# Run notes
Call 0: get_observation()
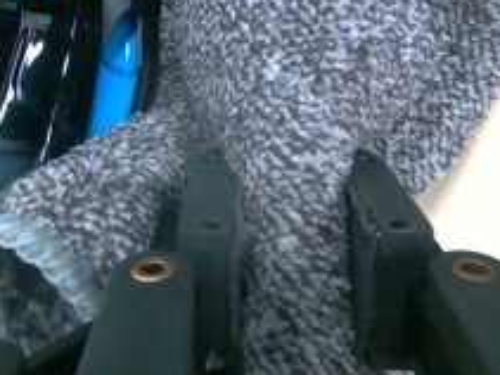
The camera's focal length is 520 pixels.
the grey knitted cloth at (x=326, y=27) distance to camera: 9.0 centimetres
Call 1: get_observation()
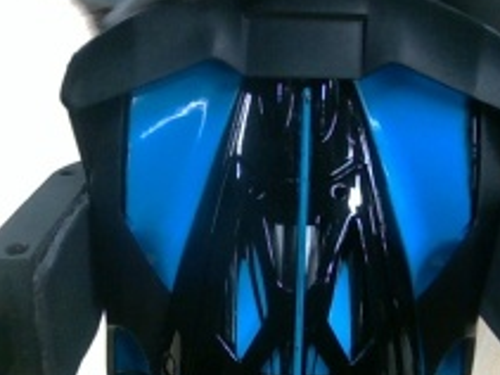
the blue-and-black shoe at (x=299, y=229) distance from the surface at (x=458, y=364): 3.0 centimetres
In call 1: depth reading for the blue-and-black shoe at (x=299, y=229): 7.1 centimetres
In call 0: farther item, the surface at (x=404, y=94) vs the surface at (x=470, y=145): the surface at (x=470, y=145)
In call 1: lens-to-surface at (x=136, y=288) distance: 7.4 centimetres
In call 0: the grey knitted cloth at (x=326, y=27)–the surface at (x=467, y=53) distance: 3.2 centimetres
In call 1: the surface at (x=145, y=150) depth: 7.2 centimetres
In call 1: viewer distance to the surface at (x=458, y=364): 7.5 centimetres
